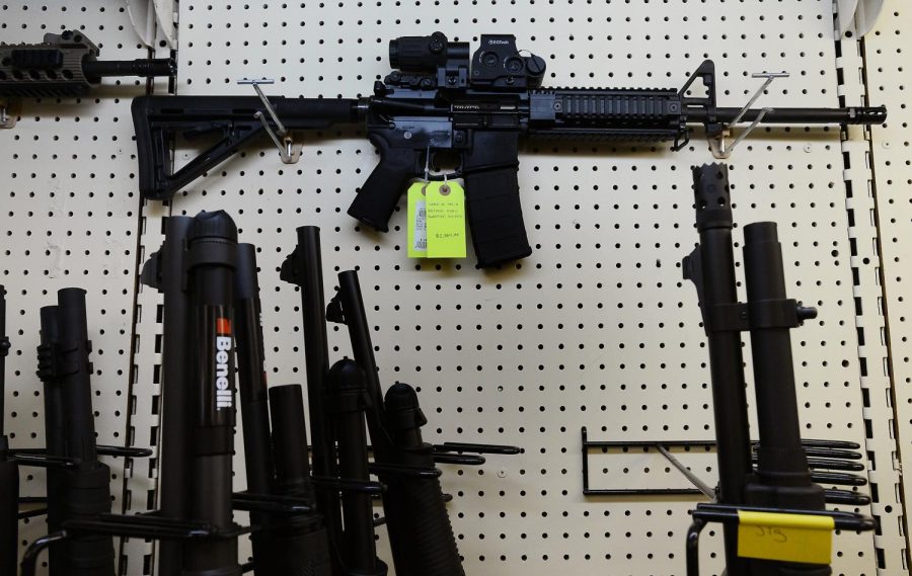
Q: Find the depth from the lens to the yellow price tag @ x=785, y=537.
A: 63.0cm
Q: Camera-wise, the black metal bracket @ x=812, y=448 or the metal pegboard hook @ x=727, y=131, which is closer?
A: The black metal bracket
